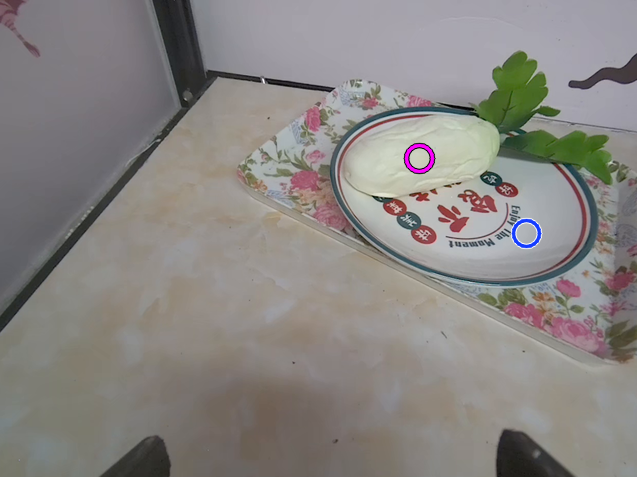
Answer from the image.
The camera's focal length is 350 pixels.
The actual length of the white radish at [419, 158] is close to 12 cm.
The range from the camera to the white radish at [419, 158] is 24 cm.
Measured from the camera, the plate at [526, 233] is 25 cm away.
